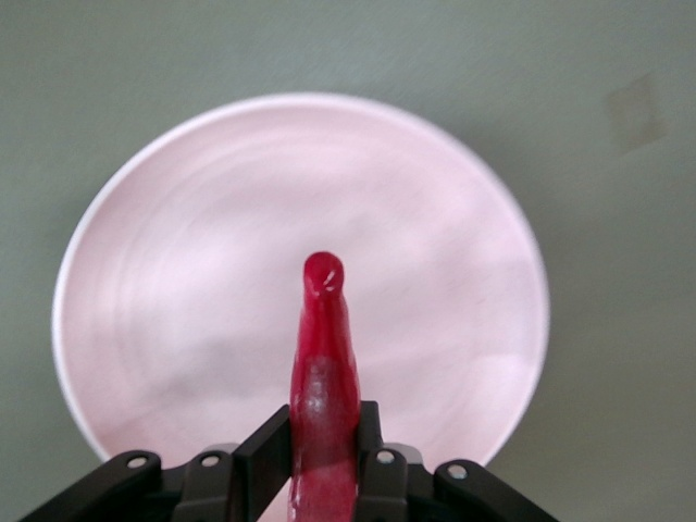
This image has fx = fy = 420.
Is the surface at (162, 144) set back farther from the camera than the surface at (531, 405)? no
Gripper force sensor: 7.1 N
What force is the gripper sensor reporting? The gripper force sensor reports 7.1 N.
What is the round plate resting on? A grey-green surface
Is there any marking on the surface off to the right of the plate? Yes, there is a faint, brownish four-sided patch on it.
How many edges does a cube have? Twelve edges
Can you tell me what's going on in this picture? A black gripper is holding a shiny red, tapered object that looks like a pepper over a round, pale pink plate on a grey-green surface.
